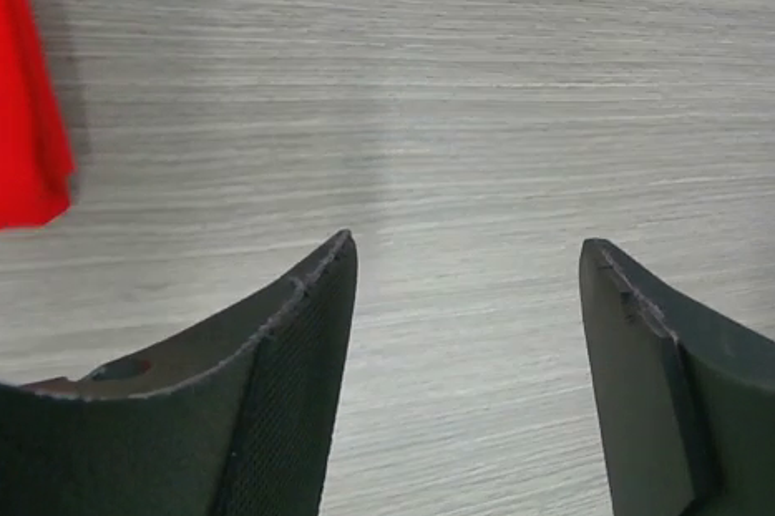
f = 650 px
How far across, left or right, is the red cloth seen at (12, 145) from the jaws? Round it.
17 centimeters to the left.

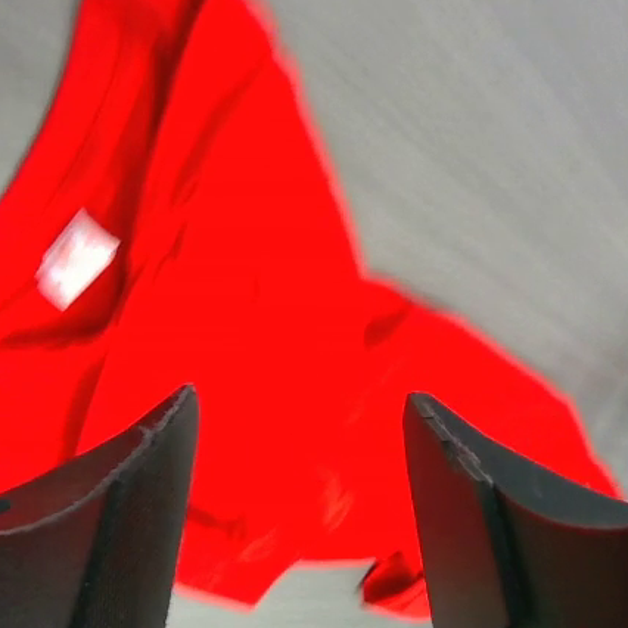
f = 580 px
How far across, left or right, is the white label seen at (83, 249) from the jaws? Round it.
9 centimeters to the left.

